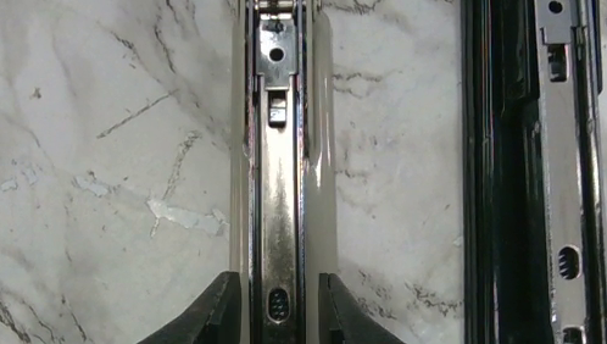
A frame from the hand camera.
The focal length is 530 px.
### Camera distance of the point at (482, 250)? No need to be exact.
approximately 16 centimeters

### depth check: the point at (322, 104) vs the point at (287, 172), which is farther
the point at (322, 104)

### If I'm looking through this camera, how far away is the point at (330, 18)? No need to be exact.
approximately 18 centimeters

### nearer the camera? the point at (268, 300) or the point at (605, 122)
the point at (268, 300)

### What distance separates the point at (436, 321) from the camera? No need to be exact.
approximately 17 centimeters

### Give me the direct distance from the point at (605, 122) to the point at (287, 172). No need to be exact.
approximately 11 centimeters

